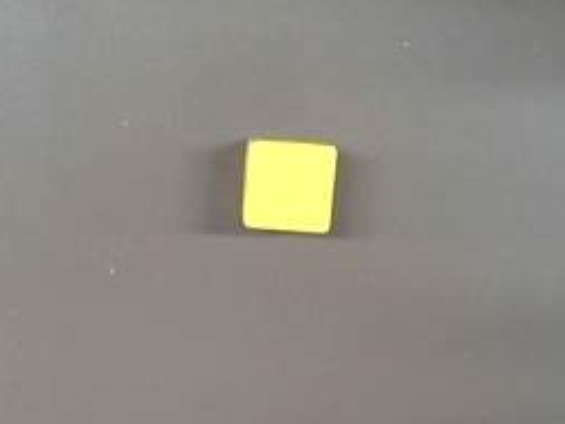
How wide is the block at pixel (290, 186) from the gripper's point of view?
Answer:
Best guess: 0.05 metres.
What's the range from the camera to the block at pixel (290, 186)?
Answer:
The camera is 0.49 metres from the block at pixel (290, 186).
